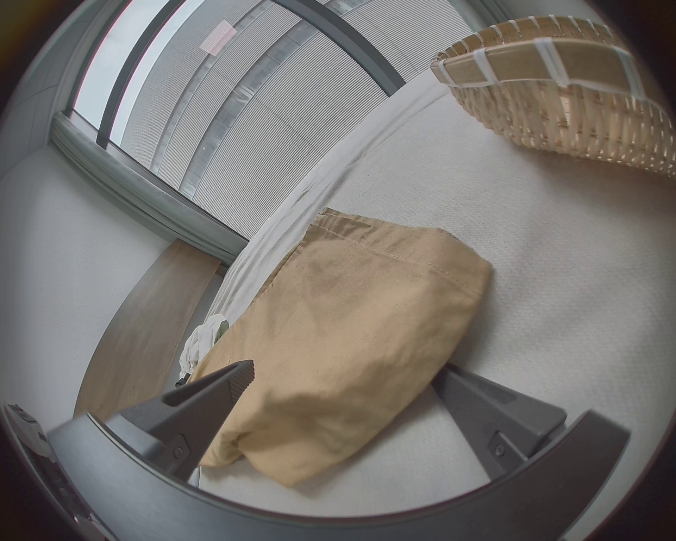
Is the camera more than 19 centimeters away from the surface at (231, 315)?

Yes

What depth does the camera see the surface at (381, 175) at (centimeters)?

Roughly 21.7 centimeters

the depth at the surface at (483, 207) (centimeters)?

Roughly 8.8 centimeters

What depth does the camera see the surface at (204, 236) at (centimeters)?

Roughly 107.7 centimeters

